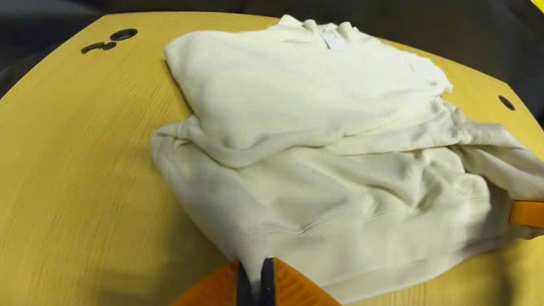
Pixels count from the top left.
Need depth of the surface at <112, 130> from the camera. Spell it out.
two hundred thirty-four millimetres
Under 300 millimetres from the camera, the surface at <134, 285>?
yes
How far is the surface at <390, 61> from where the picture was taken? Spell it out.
three hundred sixty-two millimetres
